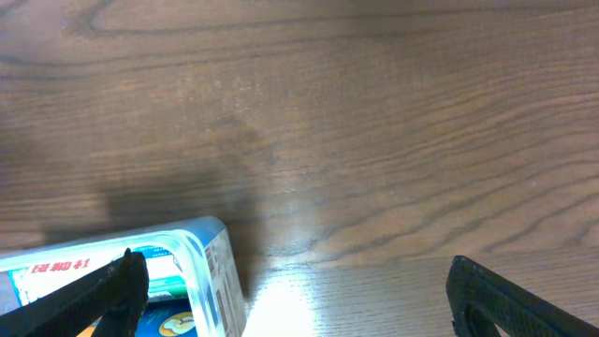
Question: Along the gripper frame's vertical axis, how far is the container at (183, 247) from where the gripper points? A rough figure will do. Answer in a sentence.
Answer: It's 5 cm down in the gripper's frame.

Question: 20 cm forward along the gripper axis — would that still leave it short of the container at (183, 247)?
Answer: no

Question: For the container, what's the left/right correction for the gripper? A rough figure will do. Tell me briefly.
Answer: Close to 7 cm to the left.

